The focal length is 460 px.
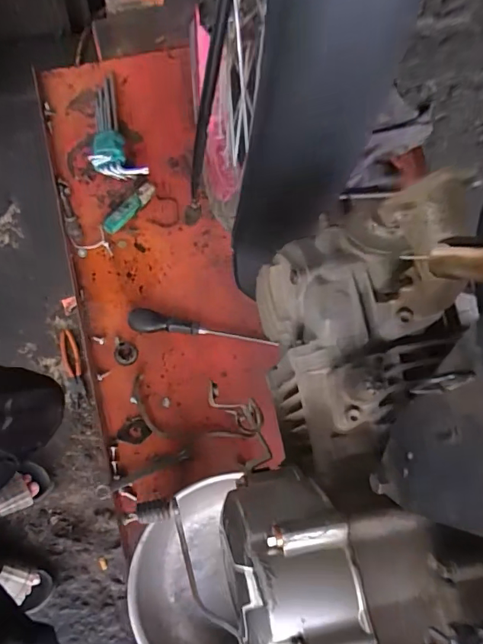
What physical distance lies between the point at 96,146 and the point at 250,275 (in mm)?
417

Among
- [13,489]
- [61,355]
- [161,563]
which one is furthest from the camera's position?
[61,355]

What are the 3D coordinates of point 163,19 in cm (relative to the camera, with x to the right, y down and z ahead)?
(-14.4, -49.9, 91.1)

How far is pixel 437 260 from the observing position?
0.706 feet

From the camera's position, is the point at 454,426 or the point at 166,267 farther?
the point at 166,267

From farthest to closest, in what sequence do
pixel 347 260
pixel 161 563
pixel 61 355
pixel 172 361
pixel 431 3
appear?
pixel 431 3
pixel 61 355
pixel 172 361
pixel 161 563
pixel 347 260

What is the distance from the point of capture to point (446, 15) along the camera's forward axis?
5.452ft

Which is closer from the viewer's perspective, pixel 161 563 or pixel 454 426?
pixel 454 426

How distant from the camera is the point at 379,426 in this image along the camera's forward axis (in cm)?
30.0

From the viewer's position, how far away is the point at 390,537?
26.3 centimetres

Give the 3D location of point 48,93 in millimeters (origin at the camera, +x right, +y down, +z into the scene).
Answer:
(-334, -372, 847)

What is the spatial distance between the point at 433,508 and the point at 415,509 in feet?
0.04

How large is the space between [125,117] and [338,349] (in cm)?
66.9

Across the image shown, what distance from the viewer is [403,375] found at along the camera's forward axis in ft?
1.00

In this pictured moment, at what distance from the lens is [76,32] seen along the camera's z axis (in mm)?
1376

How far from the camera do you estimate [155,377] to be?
669 millimetres

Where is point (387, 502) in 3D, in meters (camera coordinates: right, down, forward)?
(0.087, 0.110, 0.270)

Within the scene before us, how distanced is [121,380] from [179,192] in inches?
12.62

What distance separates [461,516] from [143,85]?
865 mm

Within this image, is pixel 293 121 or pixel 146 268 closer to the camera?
pixel 293 121

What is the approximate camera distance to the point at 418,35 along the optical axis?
1.58 metres

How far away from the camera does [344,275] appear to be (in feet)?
1.07

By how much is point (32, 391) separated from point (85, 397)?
42.8 centimetres
